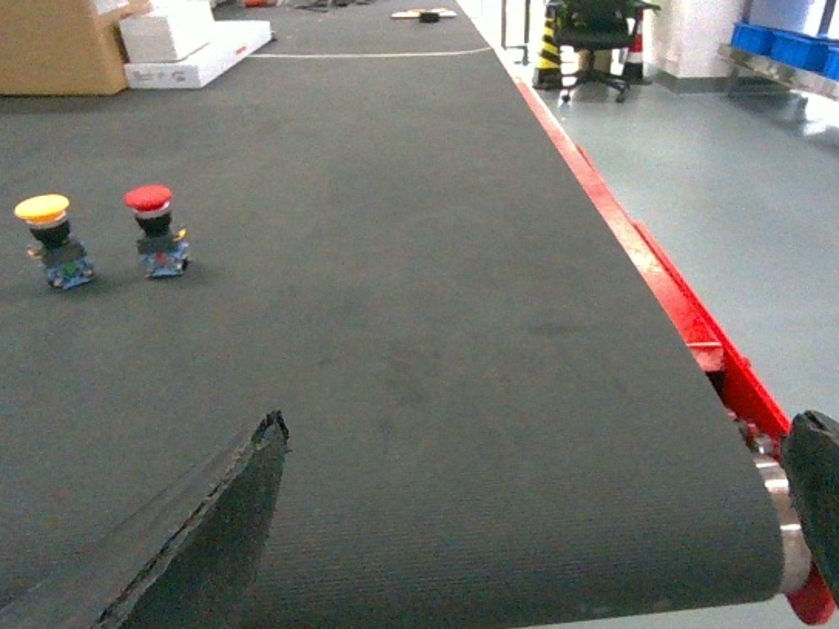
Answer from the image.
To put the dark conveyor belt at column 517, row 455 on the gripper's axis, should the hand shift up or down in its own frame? down
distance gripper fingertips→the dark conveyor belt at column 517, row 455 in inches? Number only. 11.7
